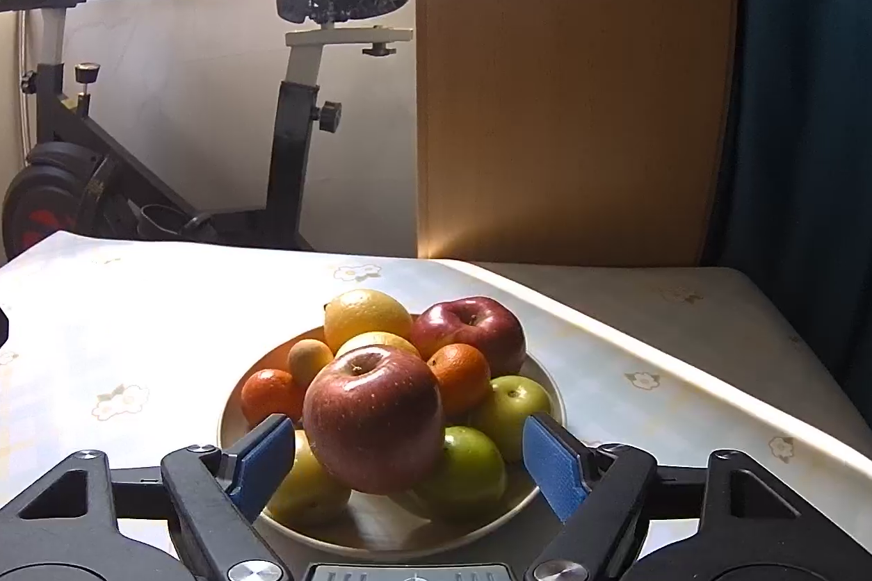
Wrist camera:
Input: Edge to edge, how wide is the red apple at (x=373, y=424)? Reply in plain English.
Output: I'd say 5.7 cm.
